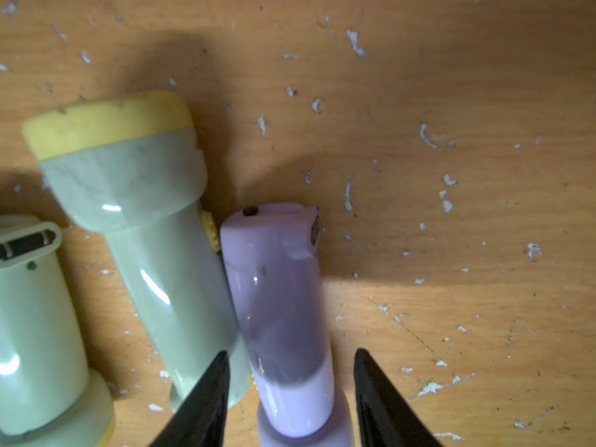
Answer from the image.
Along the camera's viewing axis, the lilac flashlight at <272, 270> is 8.4 cm out.
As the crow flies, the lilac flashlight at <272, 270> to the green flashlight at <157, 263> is 3.9 cm.
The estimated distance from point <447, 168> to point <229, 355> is 11.6 cm.
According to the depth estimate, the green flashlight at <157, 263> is 8.0 cm from the camera.
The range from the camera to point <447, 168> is 10.9 cm.
